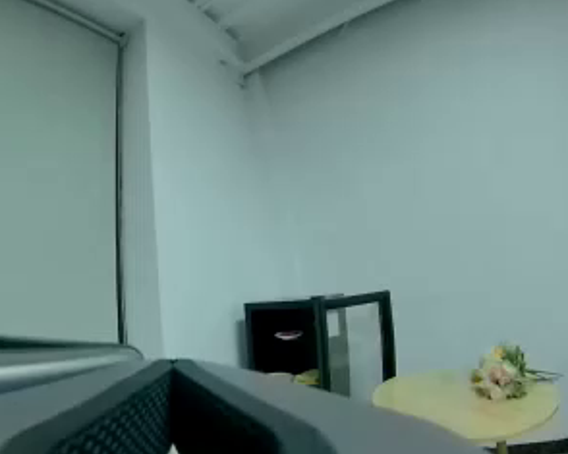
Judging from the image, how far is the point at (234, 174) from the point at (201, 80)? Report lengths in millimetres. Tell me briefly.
Looks like 636 millimeters.

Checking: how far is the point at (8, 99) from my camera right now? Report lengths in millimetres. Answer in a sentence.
I'd say 748 millimeters.

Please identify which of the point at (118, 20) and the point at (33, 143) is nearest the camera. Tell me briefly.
Should be the point at (33, 143).

